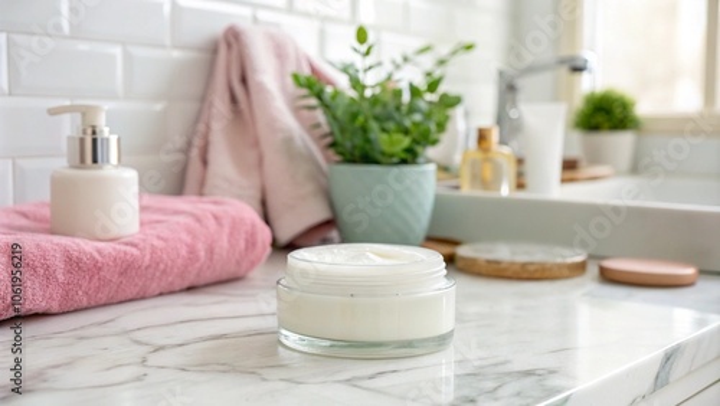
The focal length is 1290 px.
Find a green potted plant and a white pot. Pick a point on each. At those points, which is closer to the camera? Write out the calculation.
Green potted plant: at (385, 141), depth ≈ 106.0 cm
White pot: at (609, 149), depth ≈ 159.5 cm
Comparison: 106.0 < 159.5
Closer to the camera: green potted plant
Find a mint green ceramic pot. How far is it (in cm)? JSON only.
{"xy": [382, 202], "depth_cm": 108.7}
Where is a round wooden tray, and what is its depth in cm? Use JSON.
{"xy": [520, 261], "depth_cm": 103.0}
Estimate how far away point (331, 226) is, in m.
1.13
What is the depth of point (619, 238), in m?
1.09
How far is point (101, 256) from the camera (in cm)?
87.3
